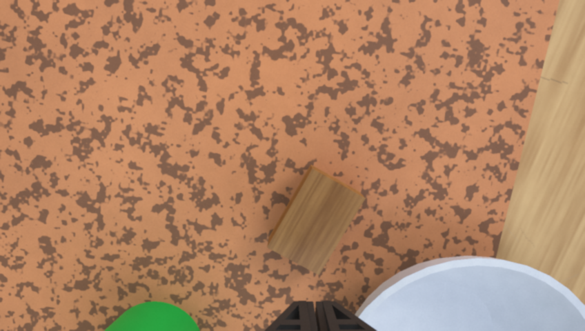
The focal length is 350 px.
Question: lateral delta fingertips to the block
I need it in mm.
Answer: right by 3 millimeters

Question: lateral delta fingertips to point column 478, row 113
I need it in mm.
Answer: right by 82 millimeters

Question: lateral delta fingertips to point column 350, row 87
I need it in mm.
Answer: right by 21 millimeters

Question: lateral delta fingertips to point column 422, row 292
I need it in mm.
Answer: right by 58 millimeters

